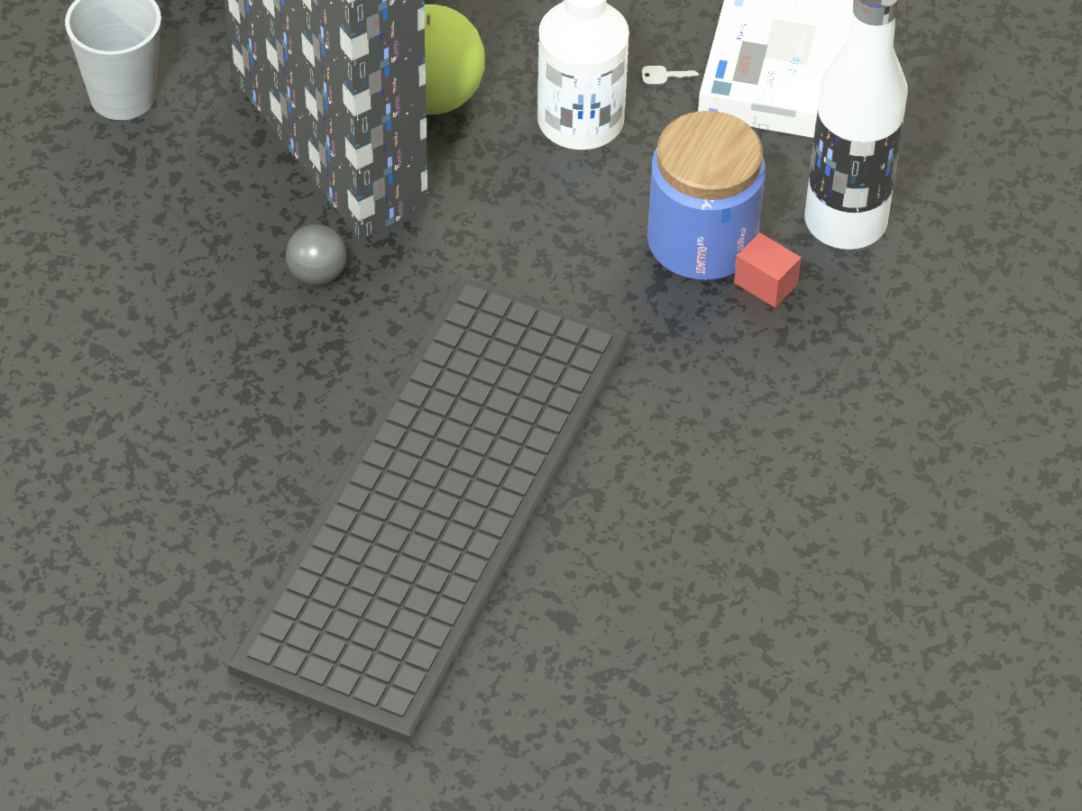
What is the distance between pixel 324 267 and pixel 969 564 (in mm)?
493

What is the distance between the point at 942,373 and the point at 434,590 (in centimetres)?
40.1

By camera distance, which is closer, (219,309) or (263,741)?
(263,741)

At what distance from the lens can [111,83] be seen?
2388 millimetres

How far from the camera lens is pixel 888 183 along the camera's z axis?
2.32 meters

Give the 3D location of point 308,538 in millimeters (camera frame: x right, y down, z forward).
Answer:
(-154, 88, 2188)

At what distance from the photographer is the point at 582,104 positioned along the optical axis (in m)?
2.38

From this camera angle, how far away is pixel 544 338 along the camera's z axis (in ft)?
7.51

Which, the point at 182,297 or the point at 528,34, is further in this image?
the point at 528,34

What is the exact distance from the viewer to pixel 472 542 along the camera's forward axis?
7.164ft

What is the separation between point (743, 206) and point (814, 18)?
0.24 m

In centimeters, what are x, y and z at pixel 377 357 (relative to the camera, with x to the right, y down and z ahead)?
(-11.4, -3.4, 229.8)

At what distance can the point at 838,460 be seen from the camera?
88.58 inches

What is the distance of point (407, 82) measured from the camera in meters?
2.26

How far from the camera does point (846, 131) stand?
7.437 ft

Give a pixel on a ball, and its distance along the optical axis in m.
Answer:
(316, 254), 2.304 m

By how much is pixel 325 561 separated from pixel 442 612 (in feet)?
0.28

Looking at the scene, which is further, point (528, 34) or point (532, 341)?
point (528, 34)
